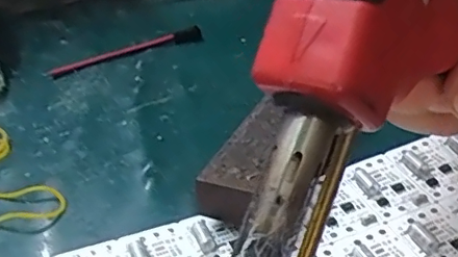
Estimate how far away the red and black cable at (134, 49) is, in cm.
37.3
